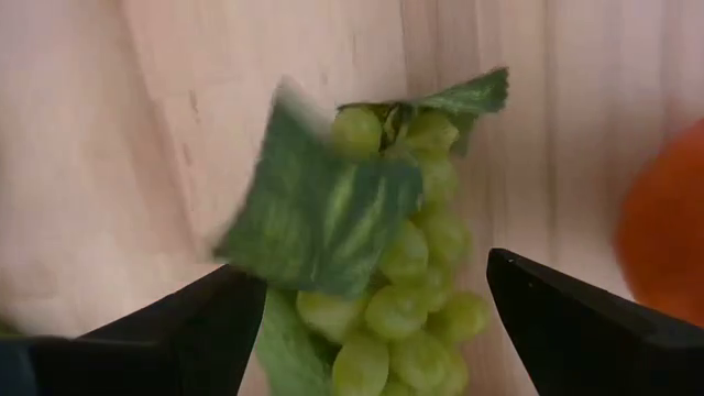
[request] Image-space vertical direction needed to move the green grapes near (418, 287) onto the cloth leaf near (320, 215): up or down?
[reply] Up
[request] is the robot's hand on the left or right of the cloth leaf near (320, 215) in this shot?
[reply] Right
